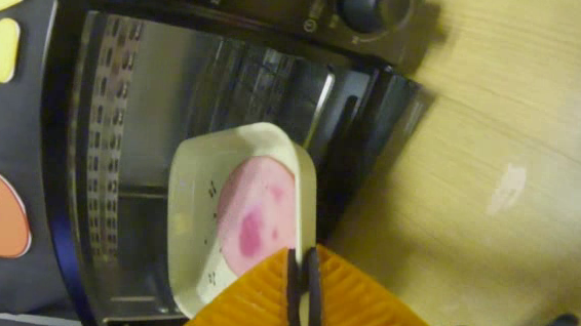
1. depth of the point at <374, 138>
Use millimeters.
203
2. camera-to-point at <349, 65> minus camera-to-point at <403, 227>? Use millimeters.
-44
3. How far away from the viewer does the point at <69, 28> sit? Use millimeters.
94
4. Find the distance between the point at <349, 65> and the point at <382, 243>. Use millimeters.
145
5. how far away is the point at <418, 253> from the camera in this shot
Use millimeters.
204
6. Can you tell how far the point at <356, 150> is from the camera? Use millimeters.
210
